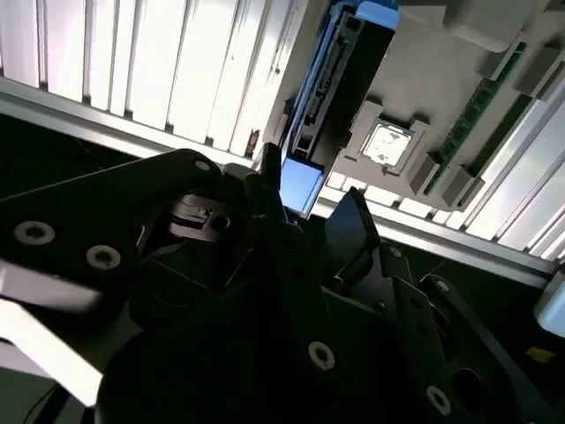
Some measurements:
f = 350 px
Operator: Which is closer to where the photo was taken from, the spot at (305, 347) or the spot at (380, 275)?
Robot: The spot at (305, 347)
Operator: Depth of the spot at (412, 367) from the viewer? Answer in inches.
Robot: 2.8 inches
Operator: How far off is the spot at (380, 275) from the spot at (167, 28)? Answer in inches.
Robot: 11.1 inches
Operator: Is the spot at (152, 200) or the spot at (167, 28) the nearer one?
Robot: The spot at (152, 200)
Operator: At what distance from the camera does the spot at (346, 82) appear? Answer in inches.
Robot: 6.1 inches
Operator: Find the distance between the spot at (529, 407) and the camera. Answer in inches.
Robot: 3.2 inches
